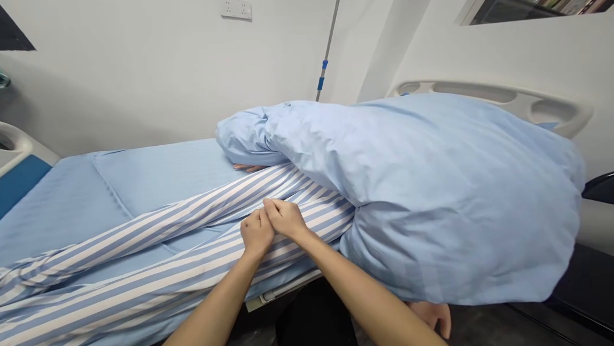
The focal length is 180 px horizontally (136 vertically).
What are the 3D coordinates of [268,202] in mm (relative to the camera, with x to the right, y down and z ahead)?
(-78, 77, 353)

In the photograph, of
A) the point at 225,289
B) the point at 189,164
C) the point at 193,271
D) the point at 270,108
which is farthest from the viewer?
the point at 189,164

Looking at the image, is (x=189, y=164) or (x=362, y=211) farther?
(x=189, y=164)

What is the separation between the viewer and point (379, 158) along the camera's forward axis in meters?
0.339

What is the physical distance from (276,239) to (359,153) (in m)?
0.281

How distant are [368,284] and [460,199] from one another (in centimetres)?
21.4

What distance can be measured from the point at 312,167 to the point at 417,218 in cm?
22.4

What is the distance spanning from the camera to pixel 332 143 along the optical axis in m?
0.389

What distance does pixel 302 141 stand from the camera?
0.441 m

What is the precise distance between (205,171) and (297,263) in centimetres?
57.3

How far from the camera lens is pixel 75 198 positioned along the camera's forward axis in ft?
1.612

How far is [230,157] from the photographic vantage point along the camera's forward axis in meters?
0.704

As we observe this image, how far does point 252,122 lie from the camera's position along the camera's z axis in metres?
0.583

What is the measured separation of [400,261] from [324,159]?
26.7 cm

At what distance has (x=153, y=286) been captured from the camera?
0.281m

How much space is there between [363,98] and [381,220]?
1.382 m

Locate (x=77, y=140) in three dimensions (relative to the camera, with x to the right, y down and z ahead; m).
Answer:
(-1.484, -0.282, 0.967)

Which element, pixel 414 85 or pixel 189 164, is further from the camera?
pixel 414 85

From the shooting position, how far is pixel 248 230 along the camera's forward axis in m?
0.336

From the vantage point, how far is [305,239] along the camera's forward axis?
31.0 centimetres

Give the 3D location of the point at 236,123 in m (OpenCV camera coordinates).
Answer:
(-0.254, -0.237, 0.612)

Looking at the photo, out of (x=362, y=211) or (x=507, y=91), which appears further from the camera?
(x=507, y=91)

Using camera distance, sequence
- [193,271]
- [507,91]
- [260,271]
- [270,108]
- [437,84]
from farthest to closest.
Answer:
[437,84] → [507,91] → [270,108] → [260,271] → [193,271]
